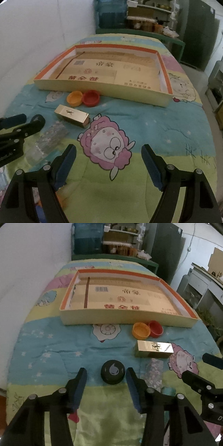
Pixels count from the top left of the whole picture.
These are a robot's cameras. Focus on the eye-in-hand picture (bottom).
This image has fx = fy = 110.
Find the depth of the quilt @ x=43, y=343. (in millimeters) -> 139 millimeters
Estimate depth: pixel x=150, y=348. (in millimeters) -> 141 millimeters
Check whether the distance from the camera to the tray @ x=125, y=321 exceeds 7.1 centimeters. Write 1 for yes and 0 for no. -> 1
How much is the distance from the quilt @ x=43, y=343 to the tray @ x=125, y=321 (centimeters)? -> 14.0 centimeters
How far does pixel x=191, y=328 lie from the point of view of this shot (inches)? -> 8.4 inches
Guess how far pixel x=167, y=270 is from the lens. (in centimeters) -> 169.5 centimeters
